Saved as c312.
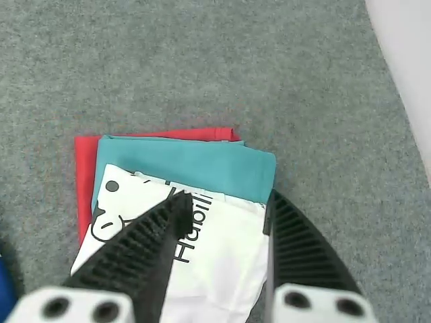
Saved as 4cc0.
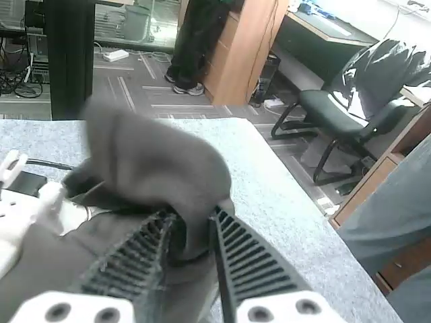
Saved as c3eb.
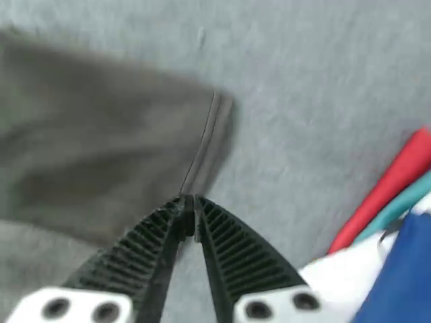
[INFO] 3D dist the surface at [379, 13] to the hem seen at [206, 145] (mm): 172
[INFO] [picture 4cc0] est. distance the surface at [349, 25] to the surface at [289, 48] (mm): 388
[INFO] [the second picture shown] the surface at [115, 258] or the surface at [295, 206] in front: surface at [115, 258]
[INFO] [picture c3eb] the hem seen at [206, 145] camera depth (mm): 255
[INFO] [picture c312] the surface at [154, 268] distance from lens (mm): 91
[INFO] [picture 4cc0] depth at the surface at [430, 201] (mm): 693
